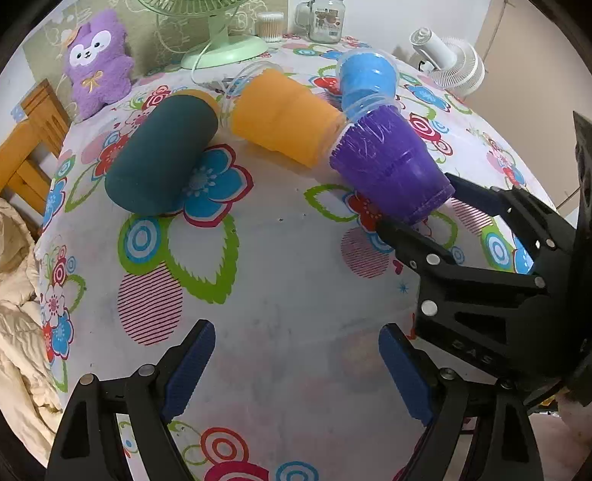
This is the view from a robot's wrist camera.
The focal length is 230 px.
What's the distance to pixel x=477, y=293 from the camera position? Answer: Depth: 85mm.
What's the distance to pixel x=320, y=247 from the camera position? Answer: Depth: 157mm.
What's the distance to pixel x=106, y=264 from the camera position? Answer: Depth: 145mm.
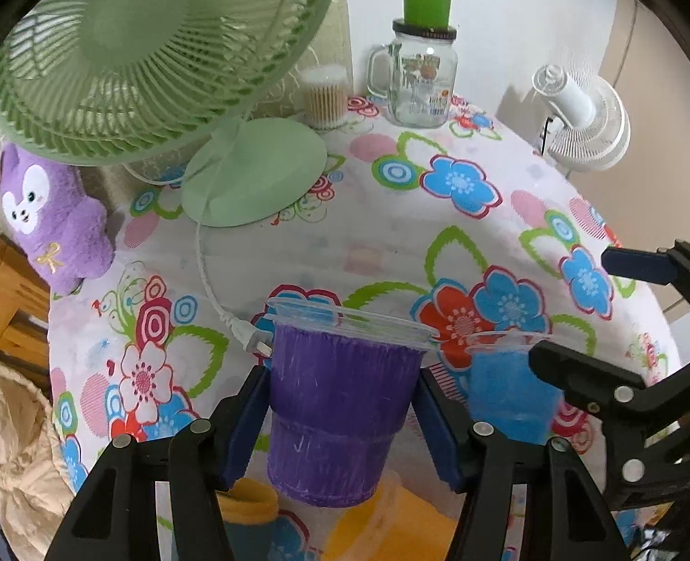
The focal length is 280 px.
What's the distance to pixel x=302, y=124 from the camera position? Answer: Depth: 300mm.
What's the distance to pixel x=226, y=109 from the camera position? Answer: Depth: 152mm.
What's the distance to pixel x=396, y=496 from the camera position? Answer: Depth: 115mm.
